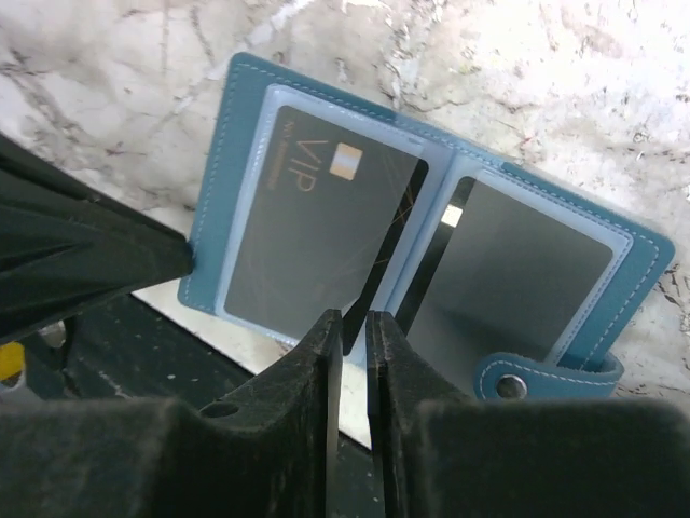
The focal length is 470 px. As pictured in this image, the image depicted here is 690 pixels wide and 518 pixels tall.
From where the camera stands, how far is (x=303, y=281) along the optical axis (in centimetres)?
17.9

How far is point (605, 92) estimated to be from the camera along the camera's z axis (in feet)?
0.444

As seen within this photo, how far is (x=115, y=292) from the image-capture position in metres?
0.177

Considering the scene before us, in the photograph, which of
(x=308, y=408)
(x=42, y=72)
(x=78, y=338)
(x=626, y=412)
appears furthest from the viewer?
(x=78, y=338)

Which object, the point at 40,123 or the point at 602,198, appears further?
the point at 40,123

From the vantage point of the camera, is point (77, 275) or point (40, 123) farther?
point (40, 123)

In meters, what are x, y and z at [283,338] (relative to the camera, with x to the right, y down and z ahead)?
(-0.025, 0.032, 0.190)

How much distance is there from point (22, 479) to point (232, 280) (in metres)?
0.157

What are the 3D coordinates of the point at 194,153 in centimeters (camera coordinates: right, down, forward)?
(-7.0, -4.9, 22.5)

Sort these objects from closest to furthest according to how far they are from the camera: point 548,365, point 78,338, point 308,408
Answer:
point 308,408 → point 548,365 → point 78,338

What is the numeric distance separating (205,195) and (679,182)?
0.518ft

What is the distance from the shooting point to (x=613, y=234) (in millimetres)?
136

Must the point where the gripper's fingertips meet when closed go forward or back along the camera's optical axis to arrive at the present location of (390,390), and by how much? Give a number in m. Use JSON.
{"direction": "back", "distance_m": 0.065}

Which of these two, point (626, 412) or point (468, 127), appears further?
point (468, 127)

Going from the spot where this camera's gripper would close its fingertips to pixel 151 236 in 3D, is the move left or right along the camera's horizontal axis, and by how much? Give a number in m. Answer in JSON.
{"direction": "left", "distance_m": 0.073}

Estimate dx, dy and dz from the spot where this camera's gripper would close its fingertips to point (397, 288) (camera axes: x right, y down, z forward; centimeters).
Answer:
(1.5, -0.9, 2.0)

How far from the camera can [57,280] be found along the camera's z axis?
0.167 metres

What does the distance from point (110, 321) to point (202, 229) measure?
14.5cm

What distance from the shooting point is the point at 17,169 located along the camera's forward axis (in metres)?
0.154

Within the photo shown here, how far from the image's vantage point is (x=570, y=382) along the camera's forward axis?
0.138 metres

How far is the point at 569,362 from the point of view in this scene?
0.149 metres

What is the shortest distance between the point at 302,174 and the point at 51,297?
9.8cm

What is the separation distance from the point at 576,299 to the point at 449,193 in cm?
5.3

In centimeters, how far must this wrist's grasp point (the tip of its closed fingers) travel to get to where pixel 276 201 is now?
5.4

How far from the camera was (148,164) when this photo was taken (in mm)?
242

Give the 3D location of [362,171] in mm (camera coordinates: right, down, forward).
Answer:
(6, -30, 160)

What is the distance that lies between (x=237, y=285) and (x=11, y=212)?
0.075m
